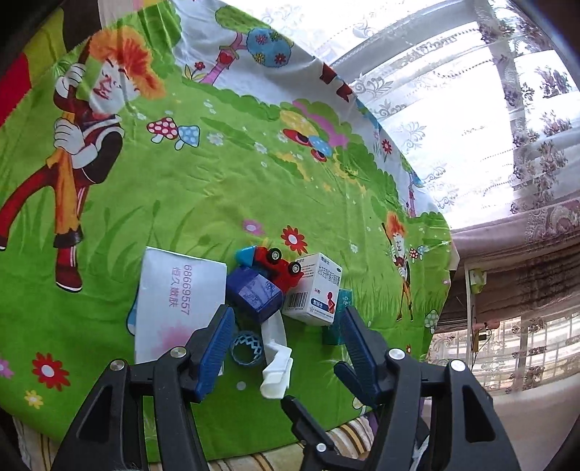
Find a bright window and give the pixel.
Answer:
(471, 91)

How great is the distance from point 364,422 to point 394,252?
13.93 inches

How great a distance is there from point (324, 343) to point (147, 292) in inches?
8.33

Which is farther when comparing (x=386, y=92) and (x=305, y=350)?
(x=386, y=92)

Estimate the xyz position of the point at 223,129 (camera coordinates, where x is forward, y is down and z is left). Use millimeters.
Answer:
(236, -147, 76)

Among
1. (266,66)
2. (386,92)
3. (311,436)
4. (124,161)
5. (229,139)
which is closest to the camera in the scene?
(311,436)

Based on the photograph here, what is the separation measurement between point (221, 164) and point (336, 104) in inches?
13.08

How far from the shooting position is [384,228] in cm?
44.9

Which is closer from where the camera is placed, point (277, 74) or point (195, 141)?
point (195, 141)

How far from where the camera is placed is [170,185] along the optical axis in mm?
184

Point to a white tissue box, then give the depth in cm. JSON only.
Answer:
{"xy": [174, 300], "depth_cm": 13.5}

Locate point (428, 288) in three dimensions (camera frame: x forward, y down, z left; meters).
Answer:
(0.511, 0.104, -0.384)

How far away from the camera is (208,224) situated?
20.1 centimetres

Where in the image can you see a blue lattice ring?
(246, 348)

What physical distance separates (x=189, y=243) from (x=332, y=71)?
435mm

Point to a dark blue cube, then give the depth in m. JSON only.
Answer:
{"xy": [254, 294], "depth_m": 0.174}

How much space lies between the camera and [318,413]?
23.2 centimetres

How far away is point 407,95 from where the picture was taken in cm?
40.7

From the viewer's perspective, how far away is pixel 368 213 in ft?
1.353

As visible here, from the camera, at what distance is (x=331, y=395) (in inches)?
10.00

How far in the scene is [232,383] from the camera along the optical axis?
0.179 m
